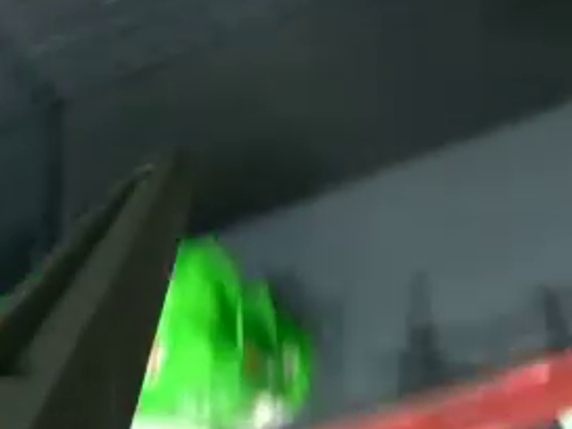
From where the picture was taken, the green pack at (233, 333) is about 28.9 centimetres away.
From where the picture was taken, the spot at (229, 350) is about 28.6 centimetres away.
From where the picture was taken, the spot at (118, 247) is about 10.3 centimetres away.
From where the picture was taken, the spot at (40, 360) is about 8.5 centimetres away.
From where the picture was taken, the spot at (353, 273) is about 39.2 centimetres away.
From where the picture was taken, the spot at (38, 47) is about 53.5 centimetres away.
